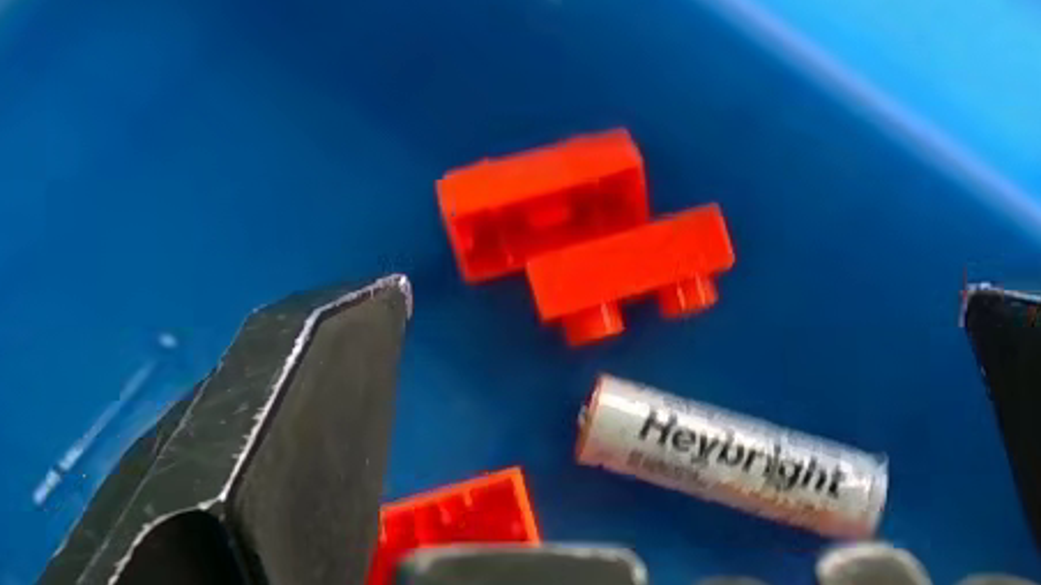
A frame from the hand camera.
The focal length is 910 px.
distance from camera to the battery? Tell me briefly. 13.5 cm or so.
How long is the battery please? Tell me briefly. About 4.7 cm, I think.
How wide is the battery where the fingers would close on it? Answer in a sentence. My estimate is 1.3 cm.
